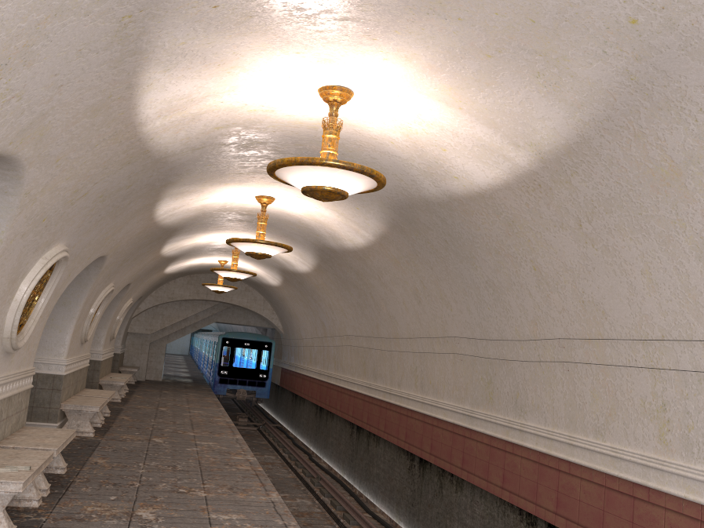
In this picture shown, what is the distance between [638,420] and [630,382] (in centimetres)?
33

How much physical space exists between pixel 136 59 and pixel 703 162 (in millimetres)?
3629

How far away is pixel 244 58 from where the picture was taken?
16.7ft

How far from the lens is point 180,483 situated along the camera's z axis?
859 centimetres

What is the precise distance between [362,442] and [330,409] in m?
2.85

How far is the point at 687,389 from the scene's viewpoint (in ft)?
17.4

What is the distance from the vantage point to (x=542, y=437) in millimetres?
7385

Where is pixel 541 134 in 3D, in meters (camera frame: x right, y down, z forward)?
(1.47, -1.00, 5.36)

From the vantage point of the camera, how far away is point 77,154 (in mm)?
5425

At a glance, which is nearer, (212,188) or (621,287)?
(621,287)

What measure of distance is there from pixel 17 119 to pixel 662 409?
5133mm

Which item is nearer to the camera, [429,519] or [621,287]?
[621,287]

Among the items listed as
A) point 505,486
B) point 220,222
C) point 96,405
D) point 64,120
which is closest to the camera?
point 64,120

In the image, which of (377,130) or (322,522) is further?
(322,522)

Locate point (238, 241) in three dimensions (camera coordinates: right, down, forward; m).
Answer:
(-1.63, -0.33, 10.10)

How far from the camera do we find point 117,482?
8.29 metres

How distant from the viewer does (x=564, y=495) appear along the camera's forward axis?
6870 millimetres

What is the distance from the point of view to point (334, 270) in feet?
45.4

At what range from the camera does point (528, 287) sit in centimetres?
728

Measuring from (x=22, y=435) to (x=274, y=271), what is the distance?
11.1m

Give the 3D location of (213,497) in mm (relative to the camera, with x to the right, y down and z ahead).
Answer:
(-1608, 2699, 8041)

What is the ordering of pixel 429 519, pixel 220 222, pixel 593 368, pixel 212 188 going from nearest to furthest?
1. pixel 593 368
2. pixel 212 188
3. pixel 429 519
4. pixel 220 222

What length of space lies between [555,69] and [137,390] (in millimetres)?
18935
